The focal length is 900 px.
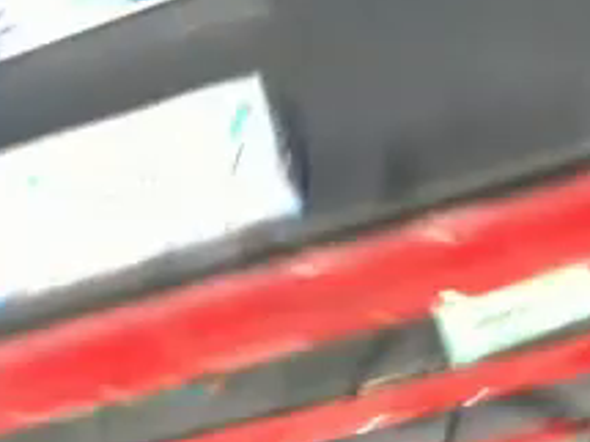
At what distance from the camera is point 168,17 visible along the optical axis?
0.34 m

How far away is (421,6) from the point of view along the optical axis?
0.33 m

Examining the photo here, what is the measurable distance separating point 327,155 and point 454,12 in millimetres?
68

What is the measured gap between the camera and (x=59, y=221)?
28.9 cm

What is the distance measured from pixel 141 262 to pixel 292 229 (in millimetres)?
54

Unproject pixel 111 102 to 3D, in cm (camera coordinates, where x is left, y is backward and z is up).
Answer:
(6.8, -34.0, 4.3)

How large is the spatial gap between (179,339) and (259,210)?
2.27 inches

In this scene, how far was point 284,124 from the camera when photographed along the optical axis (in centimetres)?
32.3

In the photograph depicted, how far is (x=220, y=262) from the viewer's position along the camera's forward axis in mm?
310

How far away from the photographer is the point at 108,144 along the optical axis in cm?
28.9

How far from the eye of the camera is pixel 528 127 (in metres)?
0.31

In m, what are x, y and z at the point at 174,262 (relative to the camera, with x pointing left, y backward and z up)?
(0.041, -0.312, -0.015)

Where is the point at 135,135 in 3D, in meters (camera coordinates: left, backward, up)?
(0.050, -0.288, 0.026)

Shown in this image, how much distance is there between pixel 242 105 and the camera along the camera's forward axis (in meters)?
0.28

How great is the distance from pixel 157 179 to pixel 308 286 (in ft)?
0.21

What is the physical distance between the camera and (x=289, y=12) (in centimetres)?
33.7

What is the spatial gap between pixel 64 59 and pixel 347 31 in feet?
0.35

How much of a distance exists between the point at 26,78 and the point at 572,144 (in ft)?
0.66
